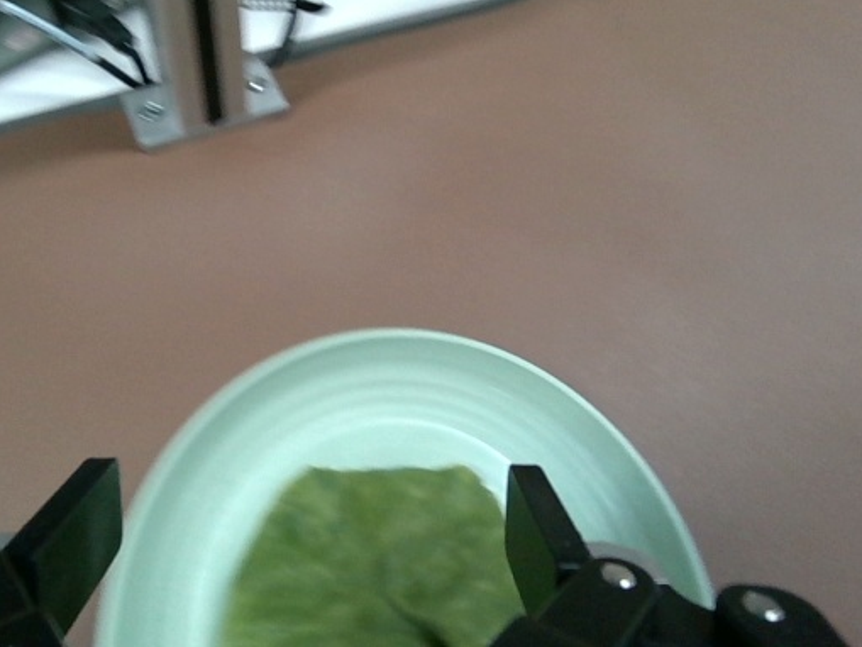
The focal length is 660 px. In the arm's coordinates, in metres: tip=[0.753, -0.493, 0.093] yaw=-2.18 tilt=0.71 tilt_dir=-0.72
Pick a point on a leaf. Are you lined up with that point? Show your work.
Leaf: at (375, 561)
Spot straight below the gripper: (307, 557)
Gap right in the image ≈ 0.023 m
Gap up in the image ≈ -0.002 m
Image right, in the arm's axes = (cos(yaw), sin(yaw)) = (cos(-2.18), sin(-2.18)) = (-0.572, -0.820)
Image up, in the arm's axes = (-sin(yaw), cos(yaw)) = (0.820, -0.572)
Move = gap right · image right + gap up · image up = 0.023 · (-0.572, -0.820) + (-0.002) · (0.820, -0.572) = (-0.015, -0.018) m
Goal = tip + move = (0.753, -0.493) + (-0.015, -0.018) = (0.738, -0.511) m
Length of the move = √((-0.015)² + (-0.018)²) = 0.023 m
Lined up (within 0.02 m)? 0.023 ≥ 0.02, so no
